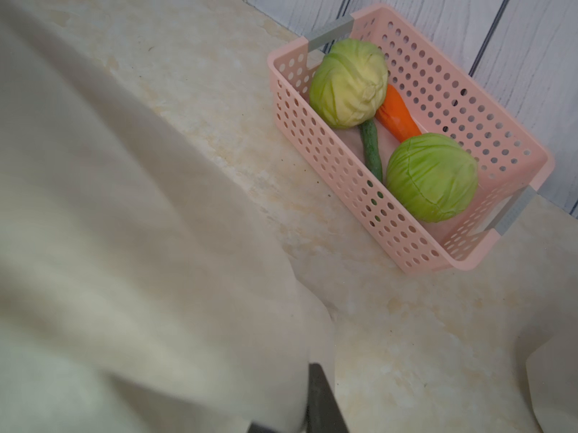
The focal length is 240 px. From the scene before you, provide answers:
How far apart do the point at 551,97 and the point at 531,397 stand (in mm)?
328

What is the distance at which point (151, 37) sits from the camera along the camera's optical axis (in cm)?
37.3

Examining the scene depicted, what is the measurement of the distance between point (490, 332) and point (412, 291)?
10.1cm

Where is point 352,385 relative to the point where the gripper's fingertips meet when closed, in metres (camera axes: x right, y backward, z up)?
(0.061, -0.142, -0.103)

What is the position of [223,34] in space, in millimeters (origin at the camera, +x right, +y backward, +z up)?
(-100, -394, 261)

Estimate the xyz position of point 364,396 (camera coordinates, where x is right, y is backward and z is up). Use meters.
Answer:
(0.076, -0.232, -0.169)

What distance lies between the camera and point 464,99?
0.311 m

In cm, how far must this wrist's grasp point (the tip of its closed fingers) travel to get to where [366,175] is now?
18.7

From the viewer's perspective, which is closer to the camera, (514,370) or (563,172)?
(514,370)

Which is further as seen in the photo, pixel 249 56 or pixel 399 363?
pixel 249 56

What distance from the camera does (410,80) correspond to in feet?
1.133

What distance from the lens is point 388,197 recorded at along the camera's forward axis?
0.229 meters

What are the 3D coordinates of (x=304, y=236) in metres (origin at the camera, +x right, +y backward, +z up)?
(0.019, -0.285, -0.023)

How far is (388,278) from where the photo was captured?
0.277 m

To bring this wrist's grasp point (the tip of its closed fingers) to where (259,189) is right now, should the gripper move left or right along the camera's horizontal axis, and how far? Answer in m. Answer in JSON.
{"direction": "left", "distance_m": 0.039}

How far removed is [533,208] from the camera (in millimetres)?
347

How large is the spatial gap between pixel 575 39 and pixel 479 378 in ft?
1.186

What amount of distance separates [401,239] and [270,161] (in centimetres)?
18.0

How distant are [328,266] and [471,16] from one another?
33.2 cm

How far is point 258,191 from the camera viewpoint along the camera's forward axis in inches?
11.81

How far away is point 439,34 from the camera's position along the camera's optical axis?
326 mm

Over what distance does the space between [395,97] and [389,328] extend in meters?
0.281

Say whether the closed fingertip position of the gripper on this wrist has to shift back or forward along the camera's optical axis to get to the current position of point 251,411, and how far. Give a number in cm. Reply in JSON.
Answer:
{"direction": "back", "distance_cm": 1.9}

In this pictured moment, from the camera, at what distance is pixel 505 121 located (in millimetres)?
291

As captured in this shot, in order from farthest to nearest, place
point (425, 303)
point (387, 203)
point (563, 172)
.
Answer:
point (563, 172), point (425, 303), point (387, 203)

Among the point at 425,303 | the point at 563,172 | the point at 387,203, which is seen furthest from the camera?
the point at 563,172

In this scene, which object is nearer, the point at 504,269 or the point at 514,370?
the point at 514,370
